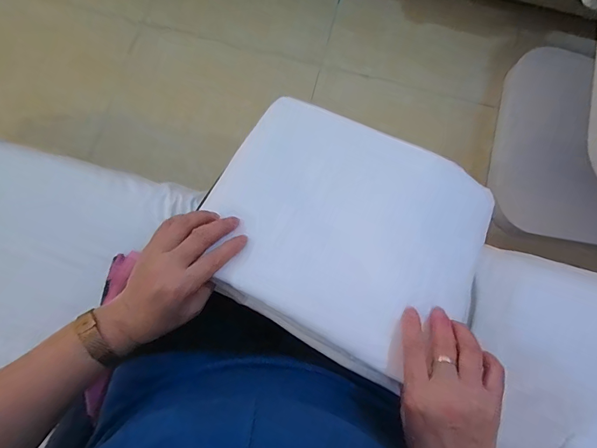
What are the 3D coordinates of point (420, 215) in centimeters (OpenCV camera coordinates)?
(14.9, -1.0, 43.7)

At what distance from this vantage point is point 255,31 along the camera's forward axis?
1.20 metres

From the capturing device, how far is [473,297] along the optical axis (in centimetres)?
50.3

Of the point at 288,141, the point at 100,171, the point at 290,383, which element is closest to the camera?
the point at 290,383

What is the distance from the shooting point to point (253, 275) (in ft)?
1.21

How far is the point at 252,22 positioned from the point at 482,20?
0.77m

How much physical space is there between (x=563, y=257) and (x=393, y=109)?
2.196 ft

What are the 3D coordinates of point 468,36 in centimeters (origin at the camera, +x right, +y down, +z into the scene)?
(56.6, -62.4, 119.3)

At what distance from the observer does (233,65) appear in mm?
1211

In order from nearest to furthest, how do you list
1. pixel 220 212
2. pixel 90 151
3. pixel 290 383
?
pixel 290 383, pixel 220 212, pixel 90 151

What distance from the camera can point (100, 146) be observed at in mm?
1118

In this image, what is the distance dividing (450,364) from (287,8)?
3.998ft

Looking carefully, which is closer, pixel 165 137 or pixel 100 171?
pixel 100 171

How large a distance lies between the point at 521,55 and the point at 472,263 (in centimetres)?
105.9

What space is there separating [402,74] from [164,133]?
81.8 cm

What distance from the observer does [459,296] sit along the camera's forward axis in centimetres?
39.7

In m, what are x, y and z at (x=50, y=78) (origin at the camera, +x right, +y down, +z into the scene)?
(-0.861, -0.502, 1.240)

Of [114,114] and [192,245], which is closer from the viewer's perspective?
[192,245]

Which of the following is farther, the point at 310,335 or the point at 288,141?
the point at 288,141

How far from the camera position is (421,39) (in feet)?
3.95

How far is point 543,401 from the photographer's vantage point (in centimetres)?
46.4

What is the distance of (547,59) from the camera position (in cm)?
104.8

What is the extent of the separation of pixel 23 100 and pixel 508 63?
158.2 cm
